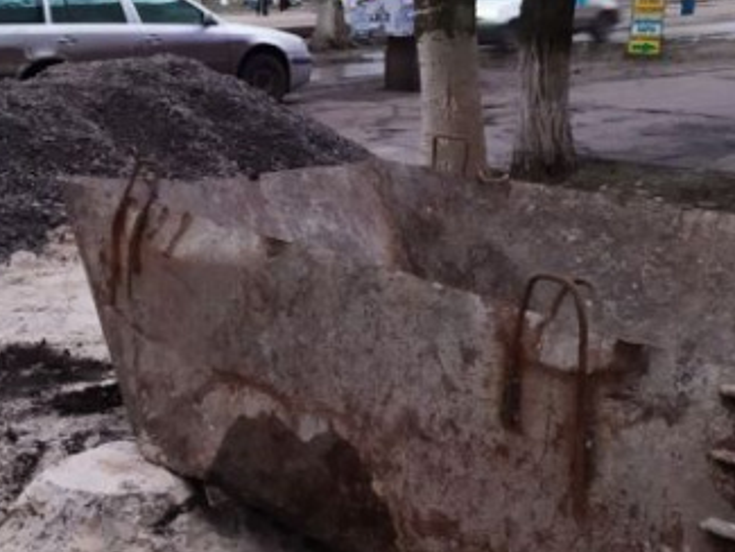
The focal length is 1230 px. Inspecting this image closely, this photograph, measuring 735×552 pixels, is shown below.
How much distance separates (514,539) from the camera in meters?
3.02

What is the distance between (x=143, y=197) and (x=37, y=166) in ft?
16.5

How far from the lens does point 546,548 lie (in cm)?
295

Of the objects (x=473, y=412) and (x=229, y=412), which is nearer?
(x=473, y=412)

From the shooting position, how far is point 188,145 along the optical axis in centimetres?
967

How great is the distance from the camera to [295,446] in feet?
11.9

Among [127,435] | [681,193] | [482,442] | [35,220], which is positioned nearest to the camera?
[482,442]

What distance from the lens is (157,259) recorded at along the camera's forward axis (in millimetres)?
4003

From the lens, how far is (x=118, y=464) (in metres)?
4.48

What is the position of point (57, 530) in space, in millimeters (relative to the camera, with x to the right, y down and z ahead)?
(-1043, 856, 4016)

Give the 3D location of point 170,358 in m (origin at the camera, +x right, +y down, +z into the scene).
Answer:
(-0.66, 0.28, 4.09)

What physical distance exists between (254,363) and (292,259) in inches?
16.0

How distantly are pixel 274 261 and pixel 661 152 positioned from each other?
9.06m

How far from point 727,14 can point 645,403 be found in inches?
1404

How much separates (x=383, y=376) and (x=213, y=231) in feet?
2.80

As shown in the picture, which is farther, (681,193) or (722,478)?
(681,193)

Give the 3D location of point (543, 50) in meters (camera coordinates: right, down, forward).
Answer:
(1.37, -1.76, 9.97)

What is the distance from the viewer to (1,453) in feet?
15.5

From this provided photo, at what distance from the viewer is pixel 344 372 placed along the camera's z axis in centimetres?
338

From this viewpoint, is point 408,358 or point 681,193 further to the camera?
point 681,193

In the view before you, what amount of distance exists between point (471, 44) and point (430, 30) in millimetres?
314

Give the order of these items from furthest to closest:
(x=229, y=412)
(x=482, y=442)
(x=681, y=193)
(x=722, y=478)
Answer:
(x=681, y=193) > (x=229, y=412) > (x=482, y=442) > (x=722, y=478)

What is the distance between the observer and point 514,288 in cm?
473
